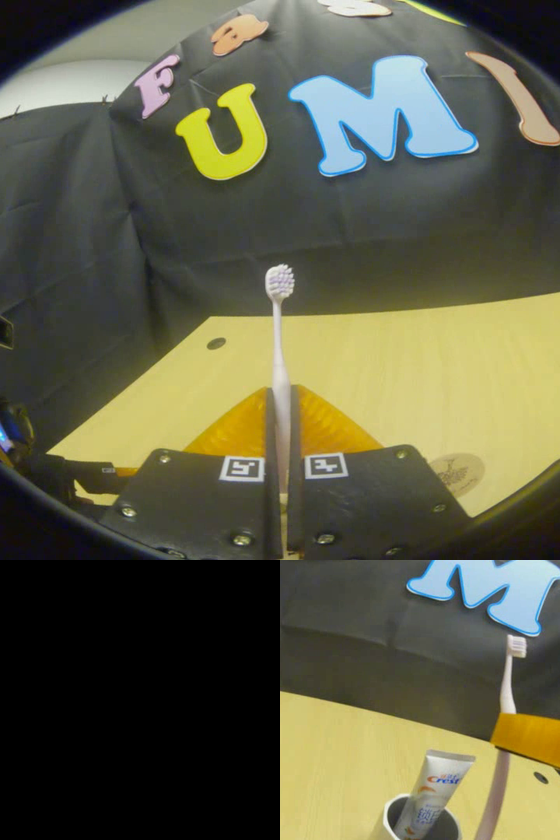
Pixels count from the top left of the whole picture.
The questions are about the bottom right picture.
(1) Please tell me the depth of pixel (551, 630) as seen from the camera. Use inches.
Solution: 26.5
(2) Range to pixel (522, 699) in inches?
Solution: 29.4
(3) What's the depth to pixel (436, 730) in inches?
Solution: 27.1
